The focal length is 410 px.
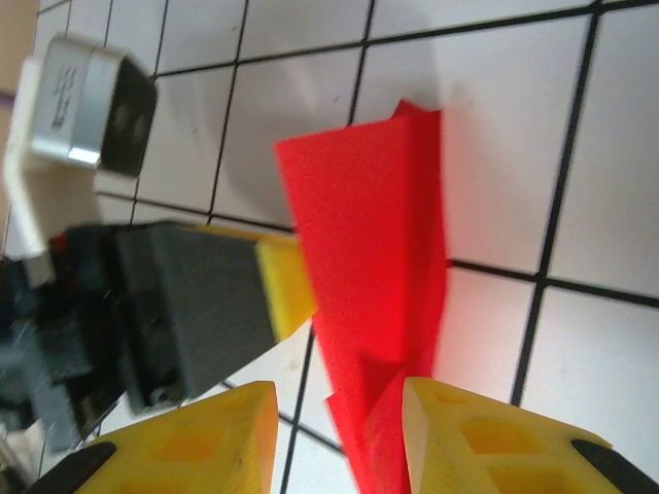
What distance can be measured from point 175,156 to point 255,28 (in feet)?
0.35

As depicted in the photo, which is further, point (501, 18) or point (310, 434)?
point (310, 434)

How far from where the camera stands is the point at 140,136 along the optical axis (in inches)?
6.48

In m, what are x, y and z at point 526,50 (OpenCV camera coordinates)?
(0.078, -0.079, 0.158)

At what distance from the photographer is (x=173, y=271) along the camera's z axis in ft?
0.43

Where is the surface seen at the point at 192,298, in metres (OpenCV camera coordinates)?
(-0.044, 0.015, 0.131)

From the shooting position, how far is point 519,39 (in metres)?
0.16

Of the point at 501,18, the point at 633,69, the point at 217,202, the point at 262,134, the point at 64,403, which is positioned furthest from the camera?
the point at 217,202

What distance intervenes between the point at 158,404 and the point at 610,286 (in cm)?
15.9

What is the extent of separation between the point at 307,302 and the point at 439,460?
8.5 cm

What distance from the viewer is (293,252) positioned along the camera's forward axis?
14.0 centimetres

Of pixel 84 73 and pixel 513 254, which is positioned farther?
pixel 513 254

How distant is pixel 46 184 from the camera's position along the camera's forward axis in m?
0.14

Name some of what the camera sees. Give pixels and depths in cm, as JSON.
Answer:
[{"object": "paper", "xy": [370, 236], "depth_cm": 14.8}]

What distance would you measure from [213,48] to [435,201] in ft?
0.67

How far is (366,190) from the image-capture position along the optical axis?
14.5cm

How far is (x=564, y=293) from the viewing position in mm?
145

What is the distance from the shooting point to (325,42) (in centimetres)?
21.9
